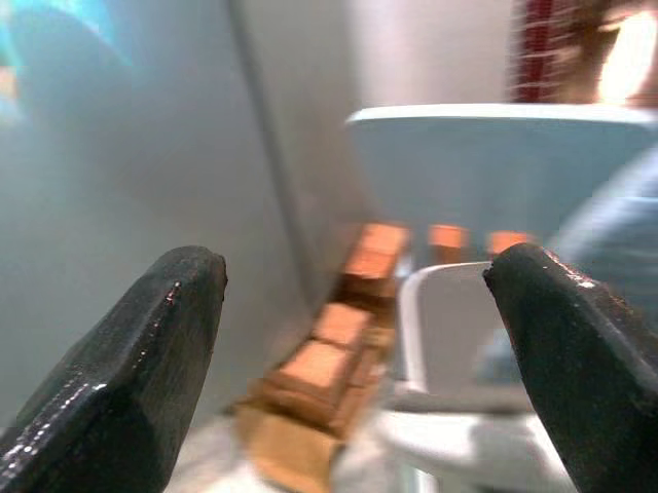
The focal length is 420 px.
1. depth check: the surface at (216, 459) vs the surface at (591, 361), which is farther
the surface at (216, 459)
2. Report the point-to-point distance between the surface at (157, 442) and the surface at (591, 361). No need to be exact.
3 inches
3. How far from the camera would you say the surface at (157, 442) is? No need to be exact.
3 inches
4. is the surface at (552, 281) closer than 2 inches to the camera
no
